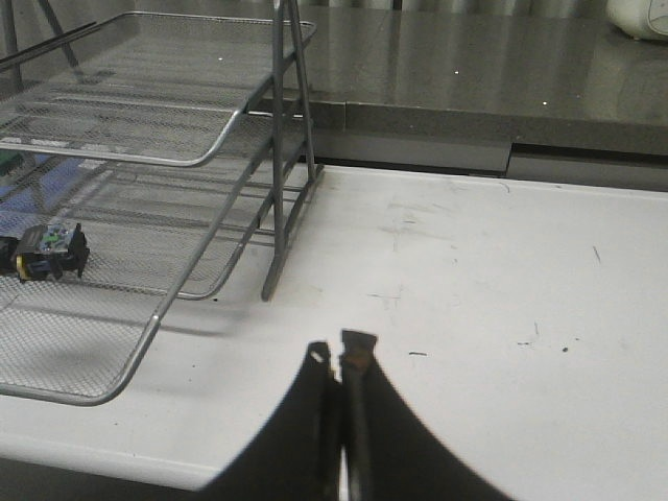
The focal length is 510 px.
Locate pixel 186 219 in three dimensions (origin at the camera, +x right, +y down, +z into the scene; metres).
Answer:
(-0.168, -0.022, 0.598)

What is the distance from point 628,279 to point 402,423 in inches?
21.67

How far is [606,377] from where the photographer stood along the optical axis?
0.43 metres

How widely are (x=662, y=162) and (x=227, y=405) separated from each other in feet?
2.02

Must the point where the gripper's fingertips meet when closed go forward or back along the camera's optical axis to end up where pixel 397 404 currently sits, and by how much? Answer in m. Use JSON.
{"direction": "back", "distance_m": 0.032}

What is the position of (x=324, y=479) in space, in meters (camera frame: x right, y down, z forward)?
(-0.001, 0.031, 0.067)

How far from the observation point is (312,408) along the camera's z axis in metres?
0.08

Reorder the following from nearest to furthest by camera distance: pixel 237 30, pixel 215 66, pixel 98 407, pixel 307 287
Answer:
pixel 98 407
pixel 307 287
pixel 215 66
pixel 237 30

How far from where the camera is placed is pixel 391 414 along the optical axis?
8.1 cm

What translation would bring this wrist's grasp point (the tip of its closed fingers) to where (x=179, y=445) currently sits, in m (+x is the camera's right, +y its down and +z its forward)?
(-0.113, 0.118, 0.258)

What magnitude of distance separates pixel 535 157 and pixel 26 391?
62.5cm

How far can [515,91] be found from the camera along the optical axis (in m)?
0.73

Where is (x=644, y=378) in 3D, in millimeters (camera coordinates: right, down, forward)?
(261, 116, 431)

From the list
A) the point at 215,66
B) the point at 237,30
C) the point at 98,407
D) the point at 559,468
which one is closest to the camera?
the point at 559,468

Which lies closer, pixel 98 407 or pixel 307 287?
pixel 98 407

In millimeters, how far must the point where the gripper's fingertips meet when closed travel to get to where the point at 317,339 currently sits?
352

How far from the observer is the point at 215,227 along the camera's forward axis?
404mm

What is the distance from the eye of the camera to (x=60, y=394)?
301 millimetres

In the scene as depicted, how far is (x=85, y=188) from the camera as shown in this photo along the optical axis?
639 mm

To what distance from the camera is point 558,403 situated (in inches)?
16.10

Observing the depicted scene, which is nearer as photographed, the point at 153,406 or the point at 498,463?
the point at 498,463

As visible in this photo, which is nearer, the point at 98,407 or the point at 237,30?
the point at 98,407

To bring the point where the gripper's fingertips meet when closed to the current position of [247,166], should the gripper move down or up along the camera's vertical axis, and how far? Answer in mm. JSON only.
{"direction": "up", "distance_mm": 95}

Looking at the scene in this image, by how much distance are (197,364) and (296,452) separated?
0.39 metres

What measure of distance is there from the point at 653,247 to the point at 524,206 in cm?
14.7

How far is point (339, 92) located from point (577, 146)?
319 millimetres

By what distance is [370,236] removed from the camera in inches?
23.55
